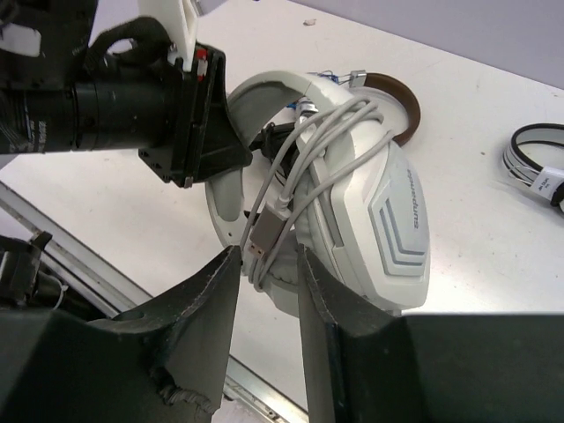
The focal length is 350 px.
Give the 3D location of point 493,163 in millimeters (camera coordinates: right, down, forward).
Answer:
(342, -86, 556)

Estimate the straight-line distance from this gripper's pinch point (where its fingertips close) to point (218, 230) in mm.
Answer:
172

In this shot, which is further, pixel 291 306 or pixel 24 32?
pixel 291 306

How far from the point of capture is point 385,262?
0.186 m

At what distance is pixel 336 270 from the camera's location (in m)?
0.192

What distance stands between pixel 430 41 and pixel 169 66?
25.92 inches

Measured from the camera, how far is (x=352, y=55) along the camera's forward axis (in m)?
0.702

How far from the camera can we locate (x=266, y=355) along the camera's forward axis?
17.32 inches

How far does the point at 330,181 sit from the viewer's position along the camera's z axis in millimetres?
184

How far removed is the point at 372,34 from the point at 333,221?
68.6 cm

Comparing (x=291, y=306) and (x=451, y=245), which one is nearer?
(x=291, y=306)

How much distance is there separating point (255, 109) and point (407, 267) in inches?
6.48

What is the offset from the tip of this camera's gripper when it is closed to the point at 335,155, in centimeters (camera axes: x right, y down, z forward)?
(3.6, -5.1, 4.3)

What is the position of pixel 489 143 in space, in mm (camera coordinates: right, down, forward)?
(348, -123, 575)

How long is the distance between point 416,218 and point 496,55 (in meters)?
0.626

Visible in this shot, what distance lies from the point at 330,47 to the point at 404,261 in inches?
25.61

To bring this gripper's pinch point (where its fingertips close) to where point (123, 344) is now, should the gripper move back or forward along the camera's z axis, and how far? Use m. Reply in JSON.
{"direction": "back", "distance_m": 0.105}

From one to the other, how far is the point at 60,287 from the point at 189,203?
0.710ft

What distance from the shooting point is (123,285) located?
0.504 meters

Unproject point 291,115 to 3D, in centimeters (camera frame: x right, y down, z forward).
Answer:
(1.6, -18.4, 63.2)

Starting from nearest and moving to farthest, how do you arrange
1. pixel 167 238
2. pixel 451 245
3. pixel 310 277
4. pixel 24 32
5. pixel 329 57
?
pixel 310 277
pixel 24 32
pixel 451 245
pixel 167 238
pixel 329 57

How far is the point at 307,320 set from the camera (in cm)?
10.1

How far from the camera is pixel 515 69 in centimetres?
64.1

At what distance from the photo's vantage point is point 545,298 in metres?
0.450

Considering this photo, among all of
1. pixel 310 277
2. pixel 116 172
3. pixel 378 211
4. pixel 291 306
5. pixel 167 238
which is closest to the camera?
pixel 310 277

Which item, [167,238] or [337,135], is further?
[167,238]

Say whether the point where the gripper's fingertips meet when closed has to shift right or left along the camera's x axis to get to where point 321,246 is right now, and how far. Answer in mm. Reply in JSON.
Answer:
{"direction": "right", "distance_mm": 28}
